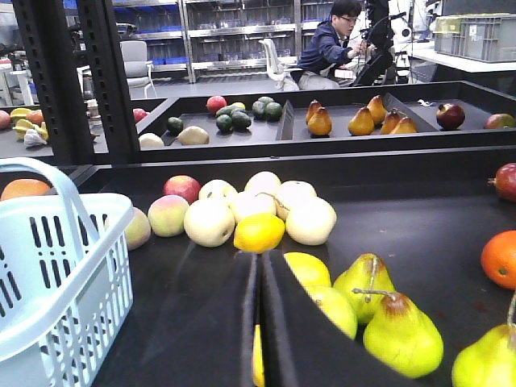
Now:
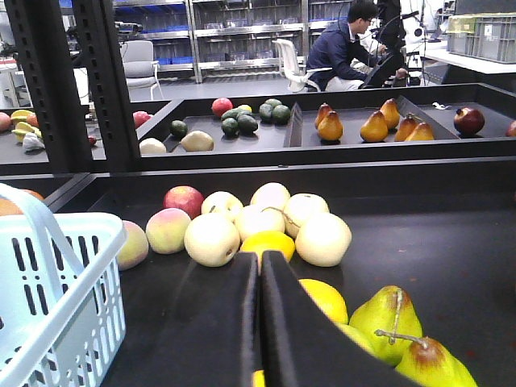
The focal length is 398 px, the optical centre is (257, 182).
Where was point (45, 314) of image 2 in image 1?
[59, 284]
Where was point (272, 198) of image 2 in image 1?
[265, 185]
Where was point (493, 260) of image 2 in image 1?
[465, 238]
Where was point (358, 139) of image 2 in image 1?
[346, 133]
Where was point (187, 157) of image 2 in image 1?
[184, 150]
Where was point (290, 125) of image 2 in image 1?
[282, 121]
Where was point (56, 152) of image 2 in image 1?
[60, 146]
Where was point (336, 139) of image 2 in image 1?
[325, 134]
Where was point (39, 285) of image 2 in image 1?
[52, 260]
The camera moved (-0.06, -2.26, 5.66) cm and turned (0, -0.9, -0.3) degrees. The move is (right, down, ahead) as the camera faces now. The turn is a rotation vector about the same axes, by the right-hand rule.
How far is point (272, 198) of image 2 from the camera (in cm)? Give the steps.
In image 1: (265, 185)
Lens distortion: small
With the camera's turn undone = (265, 185) rotated by (0, 0.9, 0.3) degrees = (271, 185)
Parallax in y = 185 - 198 = -13 px
Pixels from centre = 185 - 182 = 3 px
Depth = (focal length × move down - pixels from centre × move ahead) / parallax = (398 × (-2.26) - 3 × 5.66) / (-13) = (-899.48 - 16.98) / (-13) = -916.46 / (-13) = 70.5 cm
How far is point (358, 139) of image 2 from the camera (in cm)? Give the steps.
In image 1: (346, 133)
Lens distortion: small
With the camera's turn undone = (346, 133) rotated by (0, 0.9, 0.3) degrees = (353, 133)
Parallax in y = 133 - 139 = -6 px, too small to triangulate
Estimated depth ≈ 119.0 cm
